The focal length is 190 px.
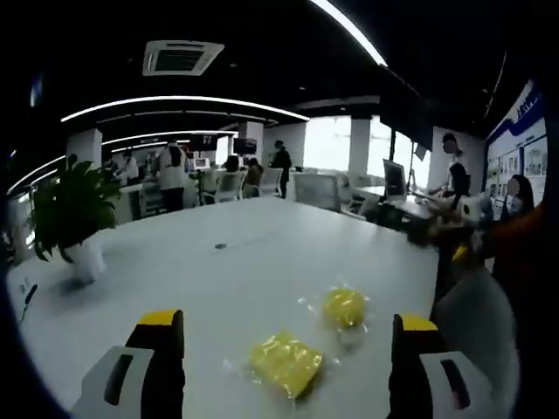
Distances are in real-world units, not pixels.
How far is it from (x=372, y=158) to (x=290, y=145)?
2.633 meters

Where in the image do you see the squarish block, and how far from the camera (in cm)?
(286, 362), 19.0 cm

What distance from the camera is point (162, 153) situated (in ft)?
6.360

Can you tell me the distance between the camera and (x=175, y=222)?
750 millimetres

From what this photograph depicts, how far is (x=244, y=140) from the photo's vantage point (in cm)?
323.8

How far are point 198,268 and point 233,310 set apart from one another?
184mm

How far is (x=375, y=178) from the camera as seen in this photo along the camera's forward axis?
3.773 meters

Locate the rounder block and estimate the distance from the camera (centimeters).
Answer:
(344,306), 31.3 centimeters

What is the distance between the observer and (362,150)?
13.490ft

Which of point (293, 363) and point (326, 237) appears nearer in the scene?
point (293, 363)

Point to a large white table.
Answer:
(262, 253)

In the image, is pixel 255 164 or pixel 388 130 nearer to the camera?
pixel 255 164

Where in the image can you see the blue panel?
[525, 131]

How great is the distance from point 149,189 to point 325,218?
287.9 cm

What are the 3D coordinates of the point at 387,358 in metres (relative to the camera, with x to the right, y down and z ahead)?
(0.163, 0.219, 0.215)

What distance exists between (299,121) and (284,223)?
5371mm

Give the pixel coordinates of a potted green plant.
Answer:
[72,209]

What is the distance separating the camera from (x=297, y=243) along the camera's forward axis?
24.74 inches

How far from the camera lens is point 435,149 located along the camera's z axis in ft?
9.278

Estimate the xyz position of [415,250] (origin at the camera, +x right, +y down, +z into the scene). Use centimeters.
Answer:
(50.8, 9.6, 61.4)

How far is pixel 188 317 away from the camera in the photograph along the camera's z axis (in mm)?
280

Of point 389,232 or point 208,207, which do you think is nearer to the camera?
point 389,232
